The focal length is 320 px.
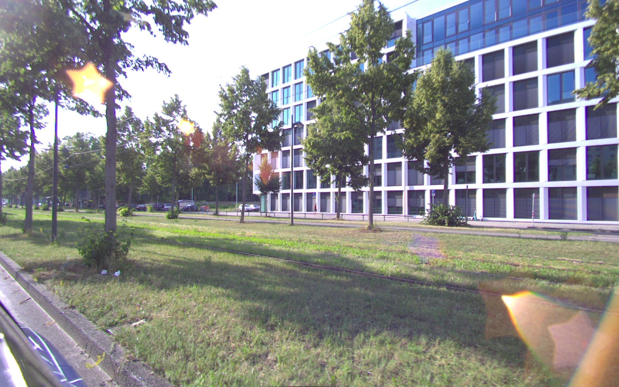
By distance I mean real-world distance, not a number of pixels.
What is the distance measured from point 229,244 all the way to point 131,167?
31422 mm

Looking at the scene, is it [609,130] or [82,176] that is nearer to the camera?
[609,130]

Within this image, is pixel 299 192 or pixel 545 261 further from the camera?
pixel 299 192

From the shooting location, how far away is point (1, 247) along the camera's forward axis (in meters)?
9.48

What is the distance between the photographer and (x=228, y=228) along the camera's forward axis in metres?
19.1

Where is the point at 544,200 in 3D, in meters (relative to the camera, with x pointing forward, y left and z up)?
(29.57, -22.06, -0.75)

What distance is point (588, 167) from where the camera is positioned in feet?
91.7

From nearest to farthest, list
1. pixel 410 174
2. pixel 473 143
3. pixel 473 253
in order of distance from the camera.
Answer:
pixel 473 253 → pixel 473 143 → pixel 410 174

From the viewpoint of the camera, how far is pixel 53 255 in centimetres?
797

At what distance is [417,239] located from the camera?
12159 millimetres

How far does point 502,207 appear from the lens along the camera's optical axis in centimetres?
3200

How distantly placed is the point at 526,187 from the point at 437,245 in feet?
84.9

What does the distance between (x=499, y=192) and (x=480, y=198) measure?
172 centimetres

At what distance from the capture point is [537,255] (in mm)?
8663

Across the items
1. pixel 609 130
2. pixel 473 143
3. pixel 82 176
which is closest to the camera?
pixel 473 143

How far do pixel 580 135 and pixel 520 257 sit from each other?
91.7 ft

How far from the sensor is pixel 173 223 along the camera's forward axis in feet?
75.8

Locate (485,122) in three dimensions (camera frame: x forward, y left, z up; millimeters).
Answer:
(20994, -11777, 4426)

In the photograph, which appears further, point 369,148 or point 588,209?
point 588,209

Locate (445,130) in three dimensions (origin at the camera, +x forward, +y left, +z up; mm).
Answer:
(22103, -9688, 4113)

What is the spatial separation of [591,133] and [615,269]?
94.4 feet

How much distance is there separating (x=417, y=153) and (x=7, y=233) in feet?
83.3

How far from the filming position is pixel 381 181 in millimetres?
40503
